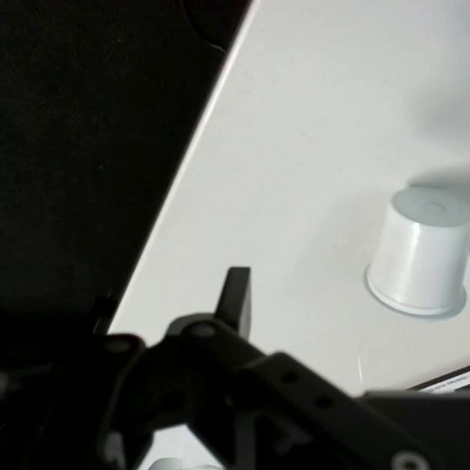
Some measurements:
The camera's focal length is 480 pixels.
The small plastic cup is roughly 1.6 inches across.
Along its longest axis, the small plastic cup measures 2.4 inches.
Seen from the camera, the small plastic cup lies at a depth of 8.1 inches.
